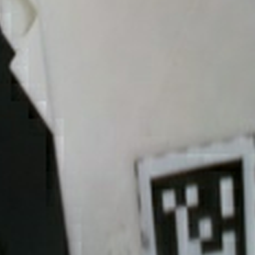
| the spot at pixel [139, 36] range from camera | 6.7 cm |
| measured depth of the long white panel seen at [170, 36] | 6.7 cm |
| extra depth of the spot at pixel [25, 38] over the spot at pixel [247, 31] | 3.8 cm |
